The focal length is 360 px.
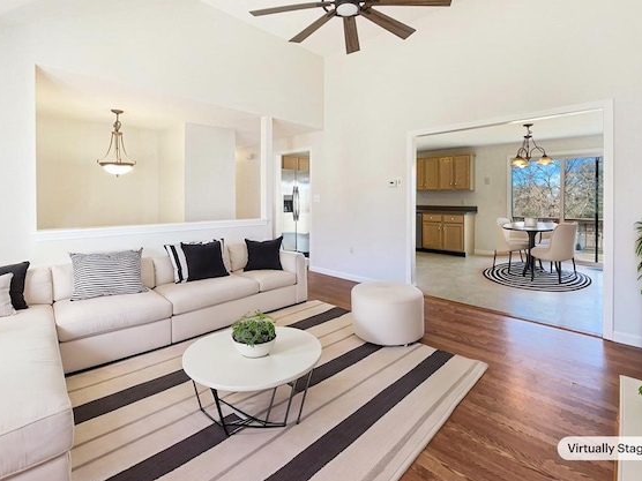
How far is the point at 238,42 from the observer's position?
4641 mm

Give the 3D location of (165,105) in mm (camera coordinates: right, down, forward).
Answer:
(-1920, -1665, 4438)

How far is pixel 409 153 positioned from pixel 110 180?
463 cm

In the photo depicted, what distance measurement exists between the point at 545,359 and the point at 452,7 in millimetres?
4049

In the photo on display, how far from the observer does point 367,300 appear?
10.2 feet

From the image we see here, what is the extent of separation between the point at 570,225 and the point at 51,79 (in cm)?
692

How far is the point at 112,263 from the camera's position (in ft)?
10.4

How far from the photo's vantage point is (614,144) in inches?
127

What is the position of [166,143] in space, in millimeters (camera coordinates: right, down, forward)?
(-2580, -1617, 5992)

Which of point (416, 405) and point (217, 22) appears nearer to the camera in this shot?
point (416, 405)

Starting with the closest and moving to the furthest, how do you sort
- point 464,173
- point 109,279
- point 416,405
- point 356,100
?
1. point 416,405
2. point 109,279
3. point 356,100
4. point 464,173

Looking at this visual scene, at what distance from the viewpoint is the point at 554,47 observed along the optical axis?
3595 mm

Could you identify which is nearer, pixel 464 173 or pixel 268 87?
pixel 268 87

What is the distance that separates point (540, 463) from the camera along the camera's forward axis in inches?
68.6

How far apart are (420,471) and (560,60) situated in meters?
3.92

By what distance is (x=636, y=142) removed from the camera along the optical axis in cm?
310

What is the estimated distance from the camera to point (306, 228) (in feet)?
23.7

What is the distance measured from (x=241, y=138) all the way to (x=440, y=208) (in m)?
4.91

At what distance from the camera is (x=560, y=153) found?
747 centimetres

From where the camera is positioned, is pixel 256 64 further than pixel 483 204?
No

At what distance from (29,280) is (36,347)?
1.21 meters

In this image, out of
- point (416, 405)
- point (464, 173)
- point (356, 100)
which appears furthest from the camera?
point (464, 173)

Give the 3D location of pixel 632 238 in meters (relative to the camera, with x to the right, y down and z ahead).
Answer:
(2.77, -0.02, 3.16)
